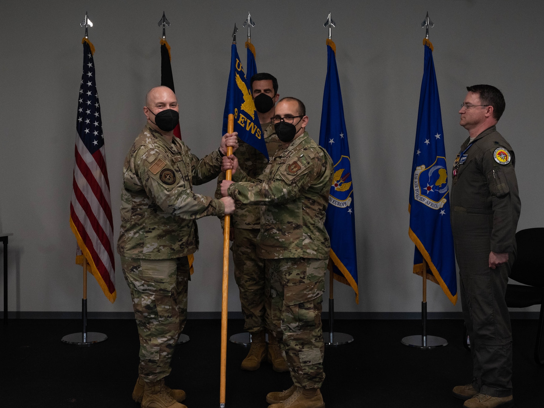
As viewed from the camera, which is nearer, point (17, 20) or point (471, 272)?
point (471, 272)

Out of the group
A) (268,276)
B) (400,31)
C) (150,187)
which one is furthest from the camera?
(400,31)

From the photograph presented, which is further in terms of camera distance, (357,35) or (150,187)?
(357,35)

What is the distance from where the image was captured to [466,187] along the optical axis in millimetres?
2777

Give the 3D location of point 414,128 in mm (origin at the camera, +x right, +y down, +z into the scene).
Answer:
(1375, -732, 4584)

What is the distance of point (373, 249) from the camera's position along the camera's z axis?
459cm

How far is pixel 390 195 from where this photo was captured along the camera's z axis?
15.1ft

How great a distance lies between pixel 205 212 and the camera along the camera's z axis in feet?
8.32

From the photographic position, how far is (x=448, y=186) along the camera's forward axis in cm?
382

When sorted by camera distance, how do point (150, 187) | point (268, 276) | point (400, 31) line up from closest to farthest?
point (150, 187) < point (268, 276) < point (400, 31)

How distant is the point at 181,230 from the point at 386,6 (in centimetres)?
323

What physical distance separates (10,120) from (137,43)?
1.44 metres

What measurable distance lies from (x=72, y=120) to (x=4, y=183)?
904 millimetres

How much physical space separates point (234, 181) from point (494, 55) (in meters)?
3.00

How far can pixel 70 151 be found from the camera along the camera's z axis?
180 inches

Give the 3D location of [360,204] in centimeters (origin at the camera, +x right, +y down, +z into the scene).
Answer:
(86, 1, 460)

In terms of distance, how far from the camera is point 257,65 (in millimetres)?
4565

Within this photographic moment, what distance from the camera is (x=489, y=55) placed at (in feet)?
14.9

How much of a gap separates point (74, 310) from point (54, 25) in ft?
9.12

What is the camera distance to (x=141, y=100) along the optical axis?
15.1 ft

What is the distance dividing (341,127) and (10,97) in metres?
3.22

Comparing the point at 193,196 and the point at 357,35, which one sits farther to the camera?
the point at 357,35

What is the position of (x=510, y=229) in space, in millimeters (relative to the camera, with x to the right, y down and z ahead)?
(1272, 137, 2534)
